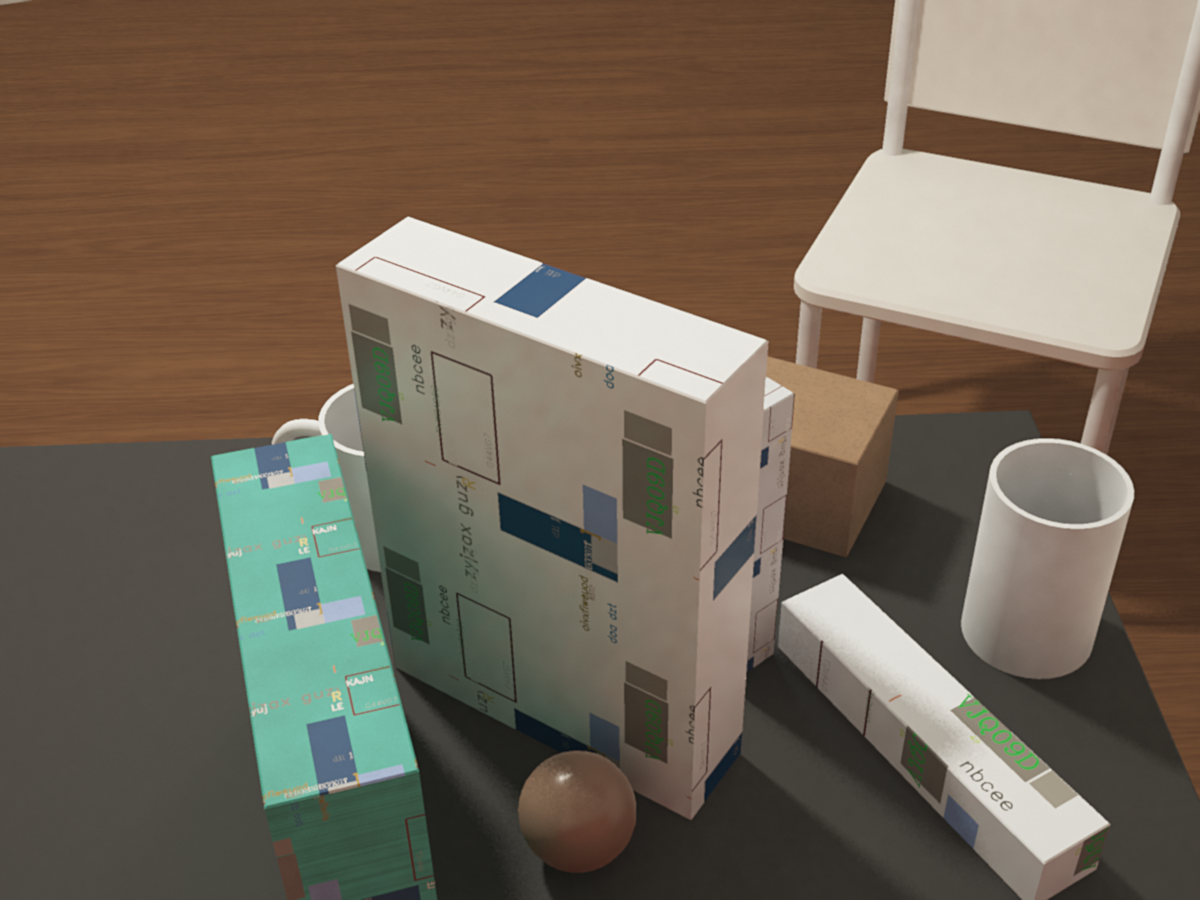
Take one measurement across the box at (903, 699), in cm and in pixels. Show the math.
Real size ≈ 20.3 cm
Edge pixels: (799, 595), (1081, 877)
Size in pixels = √((1081 − 799)² + (877 − 595)²) = 399 px
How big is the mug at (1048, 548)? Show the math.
Real size ≈ 13.0 cm
Edge pixels: (1023, 676), (1070, 441)
Size in pixels = √((1070 − 1023)² + (676 − 441)²) = 240 px
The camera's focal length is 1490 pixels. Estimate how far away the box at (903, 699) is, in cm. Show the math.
Distance = focal length × real size ÷ size in pixels = 1490 × 20.3 ÷ 399 = 75.8 cm
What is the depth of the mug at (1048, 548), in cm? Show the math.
Distance = focal length × real size ÷ size in pixels = 1490 × 13.0 ÷ 240 = 80.7 cm
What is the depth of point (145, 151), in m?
3.213
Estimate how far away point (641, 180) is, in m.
3.079
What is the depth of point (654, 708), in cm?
71.1
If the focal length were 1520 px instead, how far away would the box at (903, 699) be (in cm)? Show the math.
Distance = focal length × real size ÷ size in pixels = 1520 × 20.3 ÷ 399 = 77.3 cm
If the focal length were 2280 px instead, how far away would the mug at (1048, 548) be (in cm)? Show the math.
Distance = focal length × real size ÷ size in pixels = 2280 × 13.0 ÷ 240 = 123.5 cm
